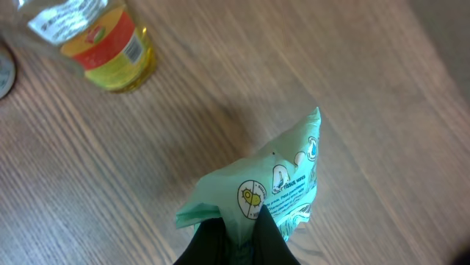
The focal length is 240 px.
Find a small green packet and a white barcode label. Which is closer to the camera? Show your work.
Small green packet: pixel (239, 198), depth ≈ 8.3 cm
White barcode label: pixel (133, 48), depth ≈ 17.3 cm
Comparison: 8.3 < 17.3
Closer to the camera: small green packet
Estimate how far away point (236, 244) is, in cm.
8.0
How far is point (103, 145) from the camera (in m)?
0.23
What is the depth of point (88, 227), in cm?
22.0
